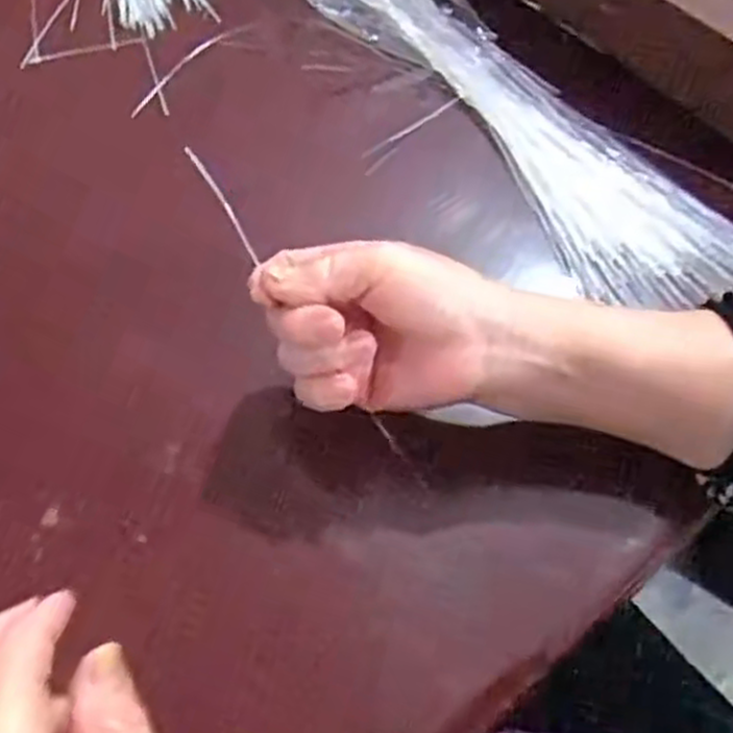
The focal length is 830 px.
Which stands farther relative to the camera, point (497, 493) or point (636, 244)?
point (497, 493)

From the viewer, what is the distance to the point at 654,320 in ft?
1.24

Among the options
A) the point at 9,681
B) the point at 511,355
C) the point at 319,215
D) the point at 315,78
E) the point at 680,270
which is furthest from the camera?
the point at 319,215

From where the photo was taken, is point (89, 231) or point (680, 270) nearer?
point (680, 270)

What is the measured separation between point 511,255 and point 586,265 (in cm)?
14.9

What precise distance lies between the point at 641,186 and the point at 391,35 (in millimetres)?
202

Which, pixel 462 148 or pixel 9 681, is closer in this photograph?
pixel 9 681

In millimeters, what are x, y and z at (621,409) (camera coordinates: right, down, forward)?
(115, 19, 376)

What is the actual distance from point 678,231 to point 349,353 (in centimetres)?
23.0

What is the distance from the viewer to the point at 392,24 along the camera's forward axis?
0.56 meters

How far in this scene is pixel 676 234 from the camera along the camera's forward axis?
47.4 cm

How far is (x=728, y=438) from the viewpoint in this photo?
0.37 metres

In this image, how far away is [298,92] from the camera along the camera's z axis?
0.55m

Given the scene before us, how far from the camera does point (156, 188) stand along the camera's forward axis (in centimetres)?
61.3

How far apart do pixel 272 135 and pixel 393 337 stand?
0.887 ft

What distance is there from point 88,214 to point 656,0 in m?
0.43

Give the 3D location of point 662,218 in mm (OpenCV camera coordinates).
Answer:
(175, -88, 480)

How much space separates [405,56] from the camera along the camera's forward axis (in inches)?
22.04

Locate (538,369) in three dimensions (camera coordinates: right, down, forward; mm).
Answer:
(76, 1, 368)

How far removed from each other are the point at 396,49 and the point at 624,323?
29.1 cm

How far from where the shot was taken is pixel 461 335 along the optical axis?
355 mm

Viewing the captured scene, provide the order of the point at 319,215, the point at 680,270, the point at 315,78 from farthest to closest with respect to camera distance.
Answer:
the point at 319,215
the point at 315,78
the point at 680,270

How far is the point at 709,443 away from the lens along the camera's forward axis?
1.237ft
